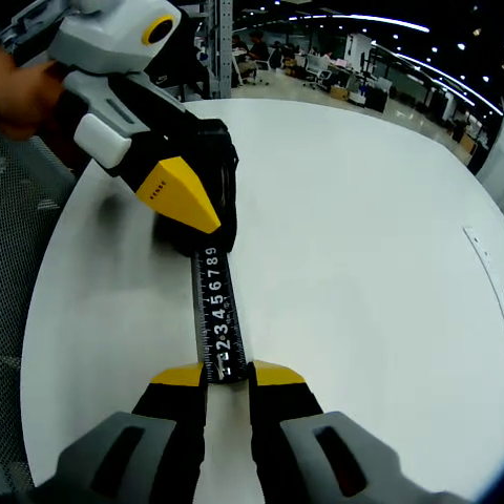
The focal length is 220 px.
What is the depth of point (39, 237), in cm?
20.2
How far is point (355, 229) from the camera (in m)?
0.190
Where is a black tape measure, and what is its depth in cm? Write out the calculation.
Location: (218, 333)
Endpoints: (195, 320), (236, 312)
Span in pixels = √((236 − 195)² + (320 − 312)²) = 42 px
Real span ≈ 2.5 cm
Distance = focal length × real span / span in pixels = 220 × 2.5 / 42 = 13.1 cm
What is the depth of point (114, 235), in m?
0.189
